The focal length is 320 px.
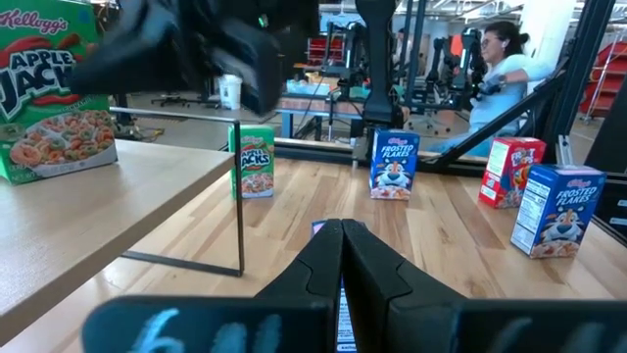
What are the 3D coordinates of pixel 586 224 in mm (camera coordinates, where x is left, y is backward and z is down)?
(-359, -416, 59)

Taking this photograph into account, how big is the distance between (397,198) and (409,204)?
25mm

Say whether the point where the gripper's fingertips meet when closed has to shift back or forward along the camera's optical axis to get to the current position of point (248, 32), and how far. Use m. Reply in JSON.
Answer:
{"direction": "forward", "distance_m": 0.078}

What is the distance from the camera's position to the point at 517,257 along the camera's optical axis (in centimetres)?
43.0

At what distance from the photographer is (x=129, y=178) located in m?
0.240

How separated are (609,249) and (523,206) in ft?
0.513

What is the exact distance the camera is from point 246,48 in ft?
0.612

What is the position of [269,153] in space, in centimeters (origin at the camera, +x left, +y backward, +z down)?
(7.9, -54.6, -4.5)

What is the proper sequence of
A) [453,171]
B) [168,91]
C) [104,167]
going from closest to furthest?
[168,91] → [104,167] → [453,171]

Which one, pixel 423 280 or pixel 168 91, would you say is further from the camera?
pixel 168 91

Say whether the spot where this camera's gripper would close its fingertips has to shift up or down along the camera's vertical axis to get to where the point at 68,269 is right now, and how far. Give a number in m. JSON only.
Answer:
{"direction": "down", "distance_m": 0.021}

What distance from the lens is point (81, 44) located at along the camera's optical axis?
242 millimetres

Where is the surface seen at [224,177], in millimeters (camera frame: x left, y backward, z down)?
(185, -646, -3)

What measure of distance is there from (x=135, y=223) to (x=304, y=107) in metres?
1.769

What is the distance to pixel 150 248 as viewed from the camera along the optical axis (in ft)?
1.336

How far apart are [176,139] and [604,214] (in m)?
4.260

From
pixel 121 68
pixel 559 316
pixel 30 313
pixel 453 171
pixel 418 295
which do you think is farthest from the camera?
pixel 453 171

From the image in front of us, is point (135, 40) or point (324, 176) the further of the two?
point (324, 176)

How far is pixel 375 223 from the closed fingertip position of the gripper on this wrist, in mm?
404

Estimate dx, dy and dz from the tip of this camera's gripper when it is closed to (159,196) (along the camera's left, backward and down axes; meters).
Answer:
(0.116, -0.105, -0.007)

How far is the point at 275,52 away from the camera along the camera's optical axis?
0.191 metres

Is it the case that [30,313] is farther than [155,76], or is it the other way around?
[155,76]

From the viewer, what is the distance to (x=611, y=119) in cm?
277.3

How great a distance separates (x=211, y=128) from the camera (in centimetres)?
474.7

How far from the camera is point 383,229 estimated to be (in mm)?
482

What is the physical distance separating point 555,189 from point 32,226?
1.652ft

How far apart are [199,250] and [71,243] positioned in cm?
25.8
